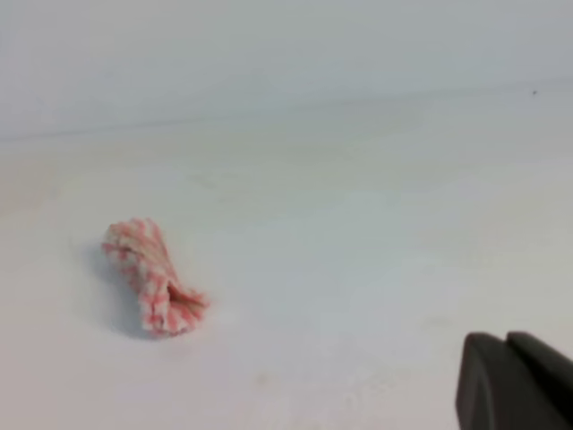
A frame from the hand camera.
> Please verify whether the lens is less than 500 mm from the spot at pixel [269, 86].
Yes.
